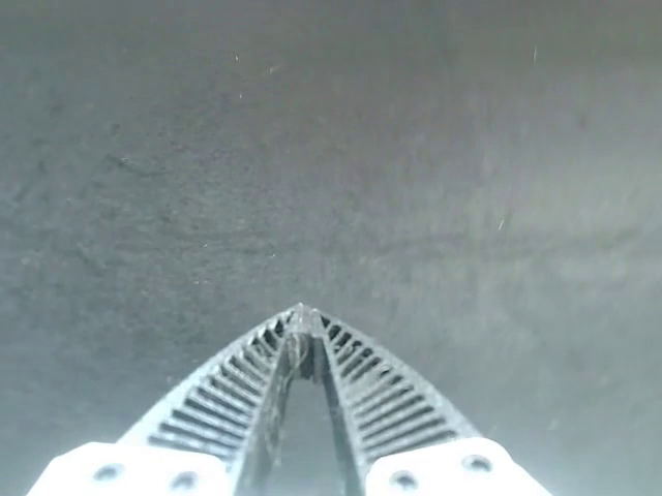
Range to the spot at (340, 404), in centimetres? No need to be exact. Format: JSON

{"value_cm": 9}

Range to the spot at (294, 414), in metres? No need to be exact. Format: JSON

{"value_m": 0.18}

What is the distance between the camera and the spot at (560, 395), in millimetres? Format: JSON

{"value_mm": 184}

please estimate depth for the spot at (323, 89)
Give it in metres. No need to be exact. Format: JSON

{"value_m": 0.27}

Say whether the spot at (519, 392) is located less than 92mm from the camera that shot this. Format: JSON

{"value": false}

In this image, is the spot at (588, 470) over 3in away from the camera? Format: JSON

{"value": true}

